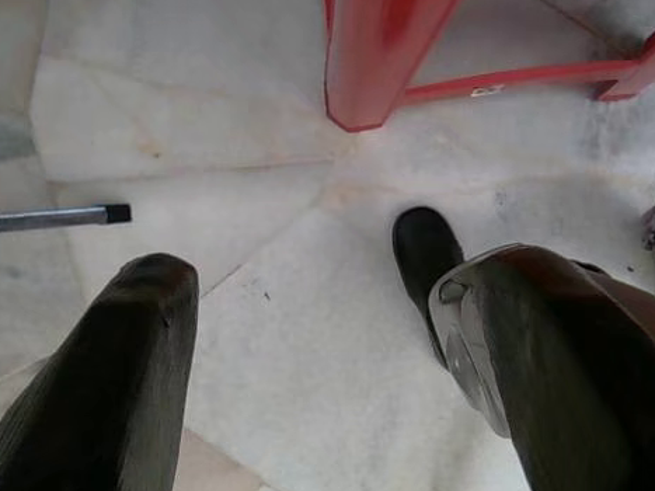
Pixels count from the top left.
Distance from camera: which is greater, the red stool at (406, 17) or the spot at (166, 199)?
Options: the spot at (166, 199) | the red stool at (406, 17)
the spot at (166, 199)
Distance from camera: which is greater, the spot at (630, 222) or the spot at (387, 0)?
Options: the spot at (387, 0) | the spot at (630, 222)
the spot at (630, 222)
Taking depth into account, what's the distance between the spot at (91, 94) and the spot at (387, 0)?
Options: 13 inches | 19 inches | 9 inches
19 inches
